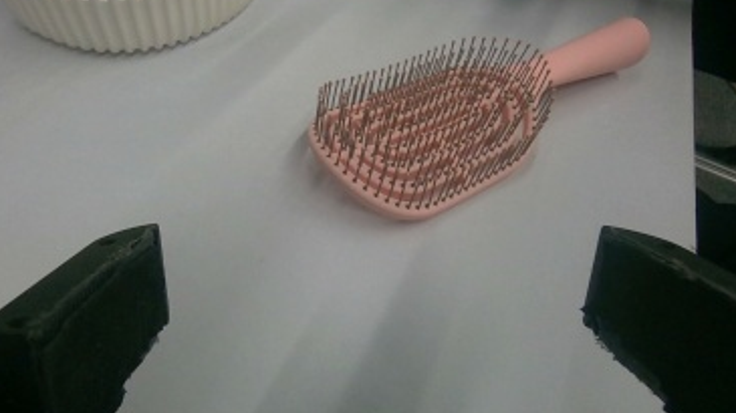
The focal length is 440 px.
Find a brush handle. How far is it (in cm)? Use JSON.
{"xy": [611, 47], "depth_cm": 24.5}
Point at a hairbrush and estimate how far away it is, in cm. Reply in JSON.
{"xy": [424, 129], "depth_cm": 20.5}
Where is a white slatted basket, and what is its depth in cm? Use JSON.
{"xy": [103, 11], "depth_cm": 20.3}
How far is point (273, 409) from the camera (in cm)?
13.9
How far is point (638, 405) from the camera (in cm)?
15.4
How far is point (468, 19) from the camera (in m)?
0.295
